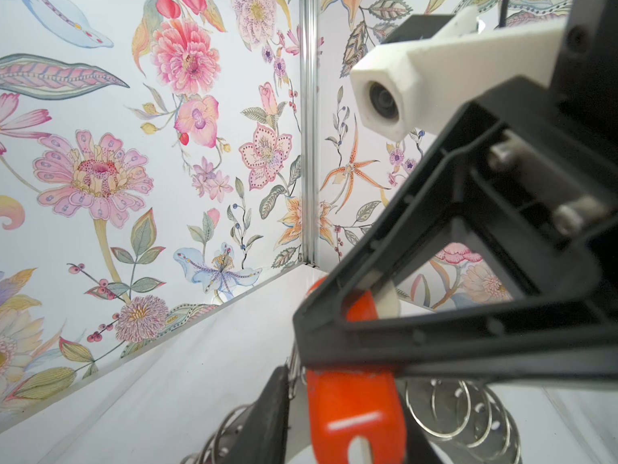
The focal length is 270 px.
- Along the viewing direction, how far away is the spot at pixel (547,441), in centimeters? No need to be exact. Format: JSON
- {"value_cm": 34}
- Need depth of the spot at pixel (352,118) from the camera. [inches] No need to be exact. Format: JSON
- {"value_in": 28}
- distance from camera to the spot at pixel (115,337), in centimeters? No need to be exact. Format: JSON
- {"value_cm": 53}
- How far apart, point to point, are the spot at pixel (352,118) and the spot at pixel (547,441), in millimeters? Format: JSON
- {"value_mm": 679}
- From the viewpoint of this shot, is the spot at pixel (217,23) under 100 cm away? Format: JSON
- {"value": true}
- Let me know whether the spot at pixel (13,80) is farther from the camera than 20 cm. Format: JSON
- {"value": true}
